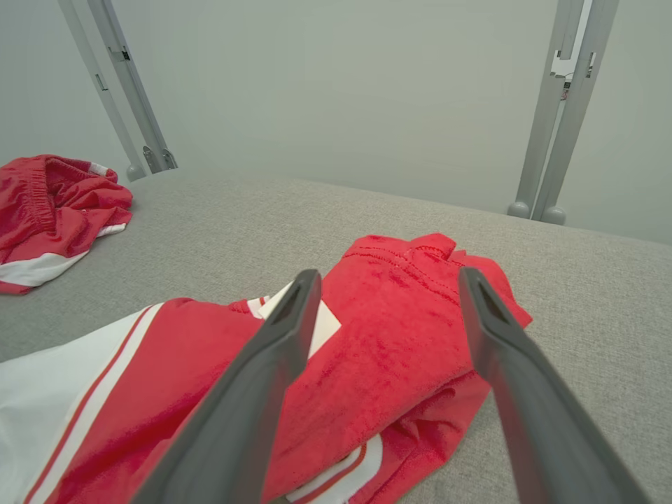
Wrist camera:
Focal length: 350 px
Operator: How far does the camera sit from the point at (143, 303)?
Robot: 319 millimeters
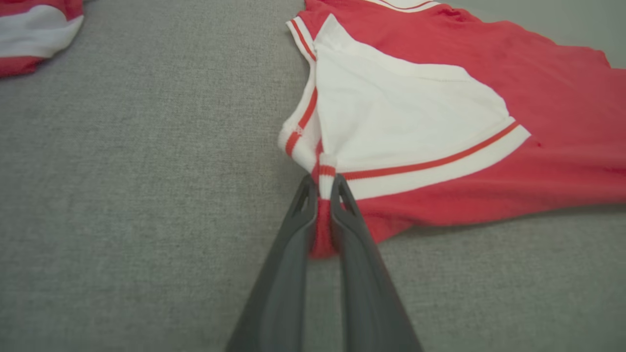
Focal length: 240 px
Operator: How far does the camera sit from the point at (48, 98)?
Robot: 124 millimeters
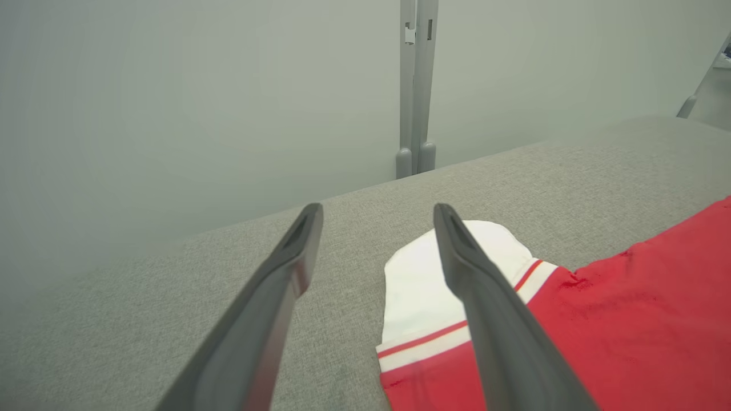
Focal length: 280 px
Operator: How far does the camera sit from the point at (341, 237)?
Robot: 293 millimeters
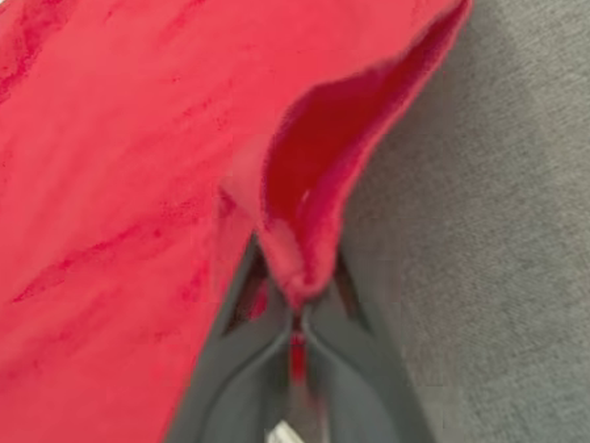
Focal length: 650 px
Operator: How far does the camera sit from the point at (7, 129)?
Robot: 322 millimeters
